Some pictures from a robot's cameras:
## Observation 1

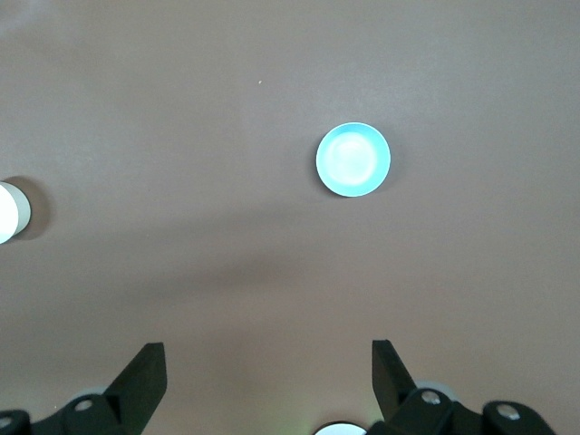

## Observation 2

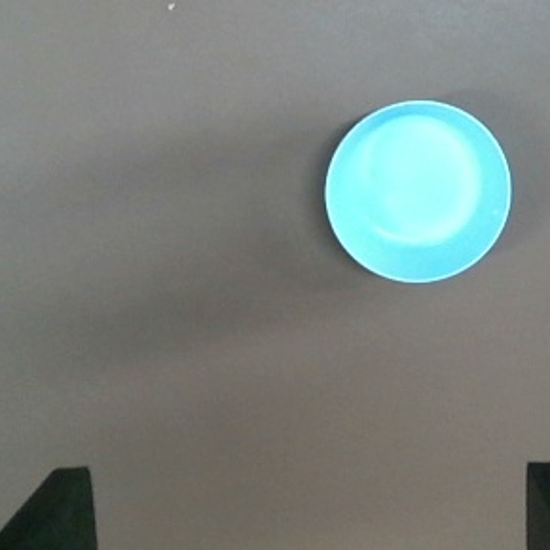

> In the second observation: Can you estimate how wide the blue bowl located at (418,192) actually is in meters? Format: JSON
{"answer_m": 0.125}
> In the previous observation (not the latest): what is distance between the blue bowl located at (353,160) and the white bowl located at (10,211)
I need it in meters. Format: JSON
{"answer_m": 0.605}
